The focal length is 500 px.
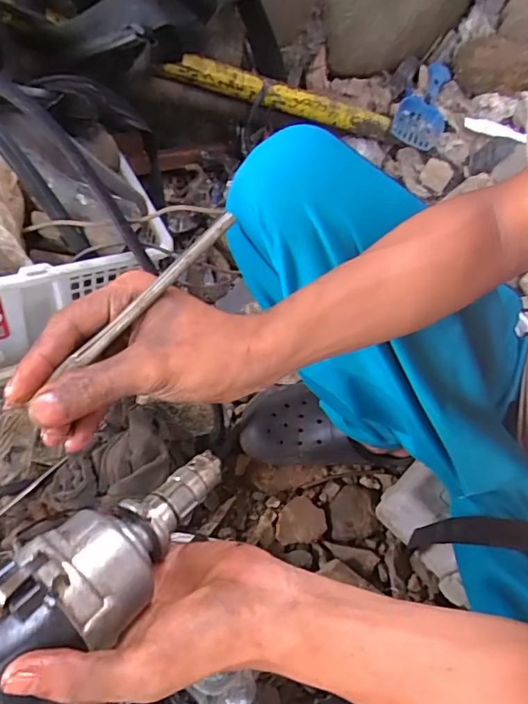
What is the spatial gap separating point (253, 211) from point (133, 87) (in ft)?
1.59

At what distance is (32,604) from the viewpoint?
0.757ft

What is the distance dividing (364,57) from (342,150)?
71.8cm

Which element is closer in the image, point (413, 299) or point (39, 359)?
point (39, 359)

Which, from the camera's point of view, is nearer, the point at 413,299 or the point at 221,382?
the point at 221,382

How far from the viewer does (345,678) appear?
0.26m

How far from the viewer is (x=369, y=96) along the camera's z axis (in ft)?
3.29

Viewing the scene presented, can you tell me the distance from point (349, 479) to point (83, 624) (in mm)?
547

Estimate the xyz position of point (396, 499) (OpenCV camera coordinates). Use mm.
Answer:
(162, 181, 611)

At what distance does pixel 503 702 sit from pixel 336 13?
101.8cm

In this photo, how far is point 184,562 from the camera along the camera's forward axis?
11.64 inches

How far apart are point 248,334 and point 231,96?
0.69 metres

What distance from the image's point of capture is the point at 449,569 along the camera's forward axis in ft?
1.96

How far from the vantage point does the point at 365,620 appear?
27.3 centimetres

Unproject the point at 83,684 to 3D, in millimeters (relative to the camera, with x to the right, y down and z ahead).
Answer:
(-76, 140, 210)

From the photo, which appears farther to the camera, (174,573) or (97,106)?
(97,106)

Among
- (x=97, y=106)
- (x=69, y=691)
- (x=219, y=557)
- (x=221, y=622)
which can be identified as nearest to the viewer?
(x=69, y=691)

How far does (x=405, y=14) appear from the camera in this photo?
3.083 feet

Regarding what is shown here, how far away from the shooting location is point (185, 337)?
0.26 m

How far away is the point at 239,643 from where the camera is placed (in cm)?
24.0

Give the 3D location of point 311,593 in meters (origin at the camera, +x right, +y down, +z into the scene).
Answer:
(0.026, 0.133, 0.274)

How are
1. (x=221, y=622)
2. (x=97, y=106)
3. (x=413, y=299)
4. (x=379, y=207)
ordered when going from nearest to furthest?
(x=221, y=622), (x=413, y=299), (x=379, y=207), (x=97, y=106)

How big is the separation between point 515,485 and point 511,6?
103.6 cm
